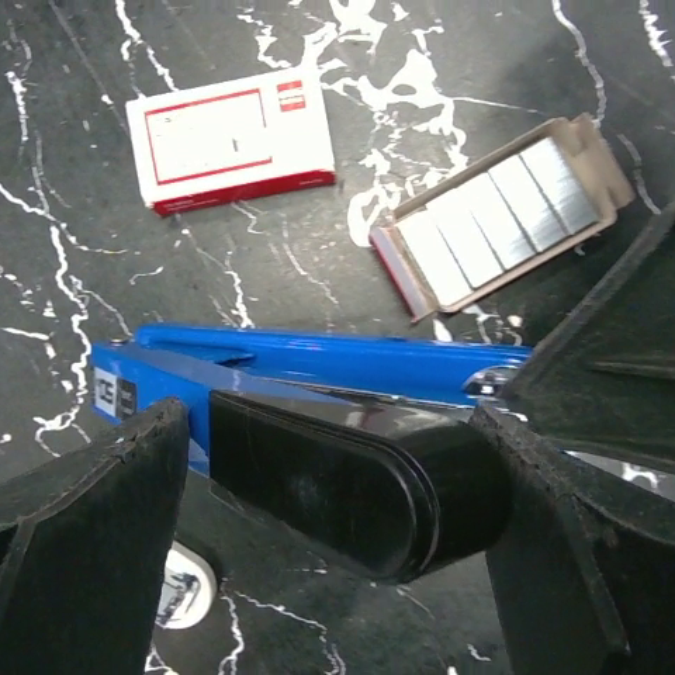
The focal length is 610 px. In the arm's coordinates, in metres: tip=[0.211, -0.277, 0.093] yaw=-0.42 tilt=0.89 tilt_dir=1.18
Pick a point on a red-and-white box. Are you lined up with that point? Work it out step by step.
Red-and-white box: at (232, 137)
Going straight down, the gripper lands at: (325, 415)
Gap right in the image: about -0.035 m
Gap up in the image: about 0.091 m
Image right, in the arm's axes = (cos(yaw), sin(yaw)) = (cos(-0.42), sin(-0.42)) = (0.913, -0.408)
Image up, in the arm's axes = (-sin(yaw), cos(yaw)) = (0.408, 0.913)
Move = gap right * image right + gap up * image up = -0.035 * (0.913, -0.408) + 0.091 * (0.408, 0.913) = (0.005, 0.097) m
New position = tip + move = (0.211, -0.277) + (0.005, 0.097) = (0.216, -0.180) m
Distance to move = sqrt(0.005^2 + 0.097^2) = 0.097 m
Lined up (within 0.02 m)? 0.097 >= 0.02, so no
